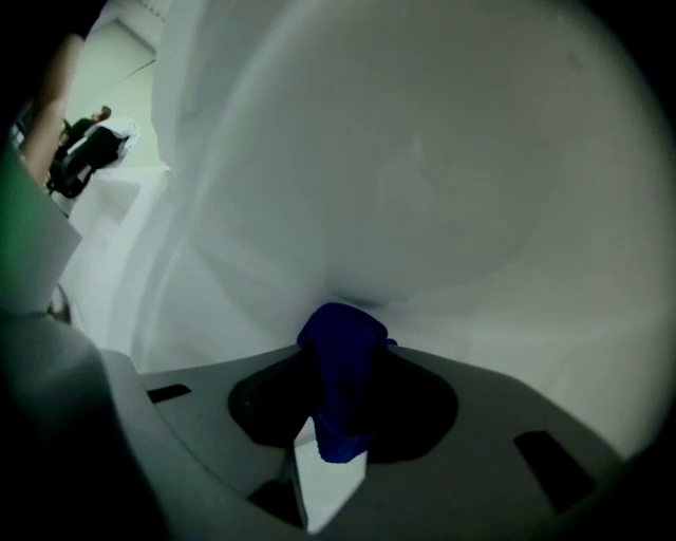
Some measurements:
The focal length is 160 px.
Q1. Compute the depth of the spot at <276, 366> in camera coordinates. Answer in inches.
A1. 2.7 in

